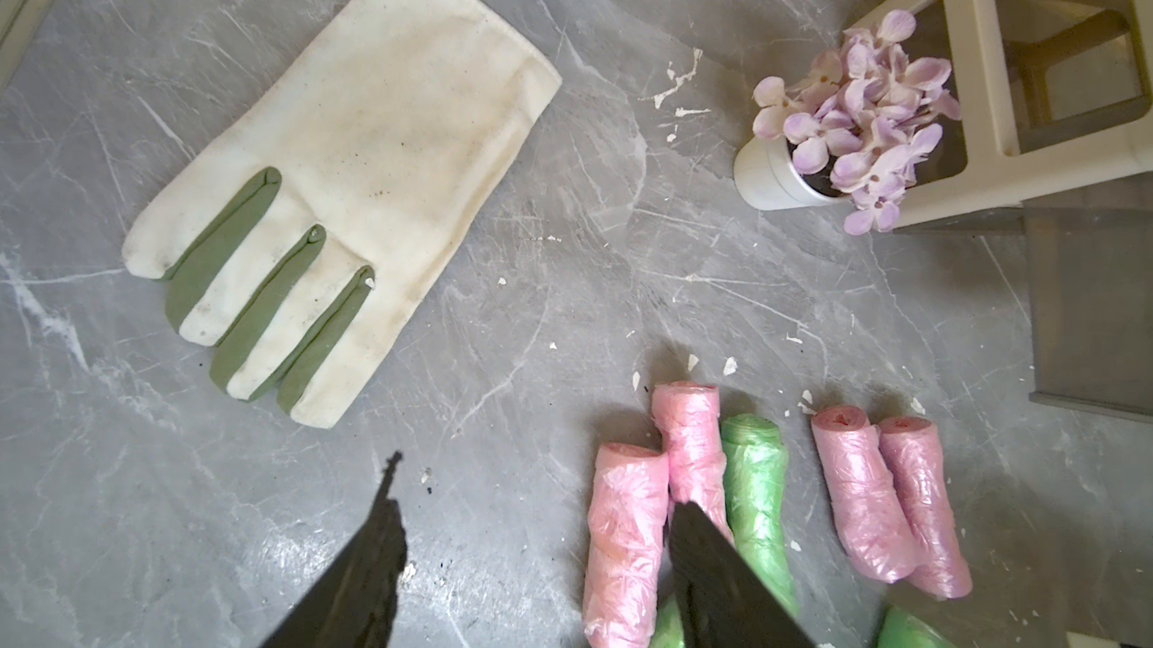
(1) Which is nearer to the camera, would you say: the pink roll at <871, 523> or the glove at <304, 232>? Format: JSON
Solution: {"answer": "glove"}
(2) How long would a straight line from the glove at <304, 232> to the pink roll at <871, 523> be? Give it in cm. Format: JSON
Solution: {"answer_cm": 38.6}
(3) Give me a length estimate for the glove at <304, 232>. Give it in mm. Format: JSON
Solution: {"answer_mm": 244}
